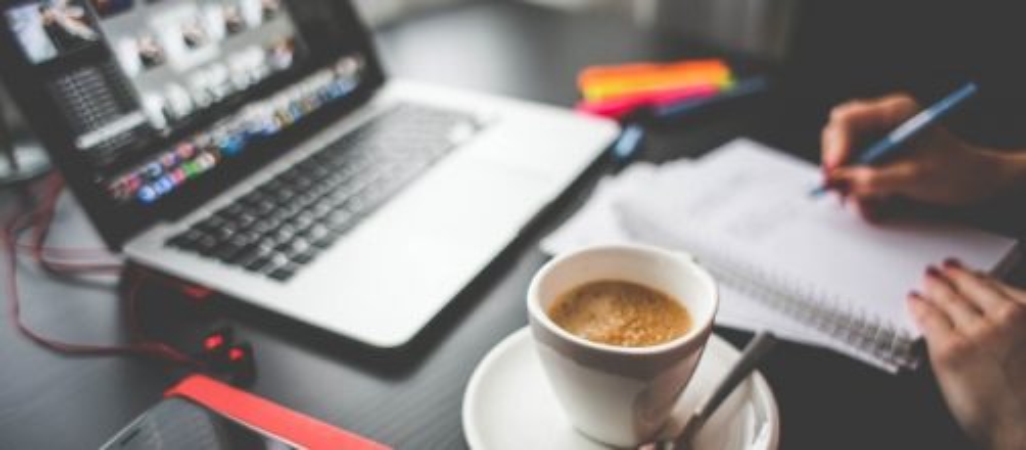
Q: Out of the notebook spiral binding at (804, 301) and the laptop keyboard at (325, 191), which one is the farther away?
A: Looks like the laptop keyboard.
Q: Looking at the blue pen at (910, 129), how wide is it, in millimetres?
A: 11 mm, roughly.
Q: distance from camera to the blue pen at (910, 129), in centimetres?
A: 60.1 cm.
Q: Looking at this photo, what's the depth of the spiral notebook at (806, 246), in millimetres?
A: Roughly 569 mm from the viewpoint.
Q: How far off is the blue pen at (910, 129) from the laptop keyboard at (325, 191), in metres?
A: Roughly 0.385 m.
